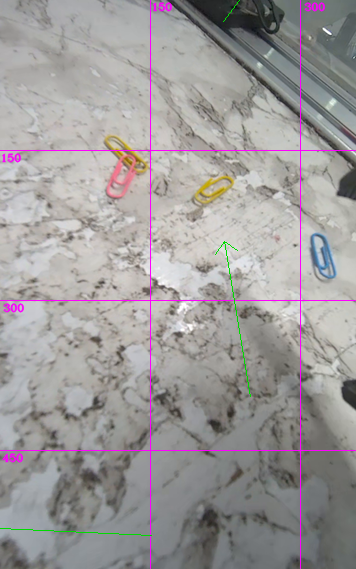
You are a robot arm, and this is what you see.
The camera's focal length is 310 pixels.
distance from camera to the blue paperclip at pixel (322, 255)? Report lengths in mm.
150 millimeters

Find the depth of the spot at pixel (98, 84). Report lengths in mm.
185 millimeters

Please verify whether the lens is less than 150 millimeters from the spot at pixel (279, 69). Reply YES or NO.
NO

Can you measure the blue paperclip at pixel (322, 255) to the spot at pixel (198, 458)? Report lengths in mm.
105 millimeters

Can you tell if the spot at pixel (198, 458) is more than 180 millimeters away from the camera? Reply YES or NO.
NO

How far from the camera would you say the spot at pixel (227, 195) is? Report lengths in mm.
158 millimeters

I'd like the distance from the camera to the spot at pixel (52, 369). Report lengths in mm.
96 millimeters

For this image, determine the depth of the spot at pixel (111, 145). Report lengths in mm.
158 millimeters

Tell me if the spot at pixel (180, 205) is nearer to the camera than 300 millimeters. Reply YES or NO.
YES

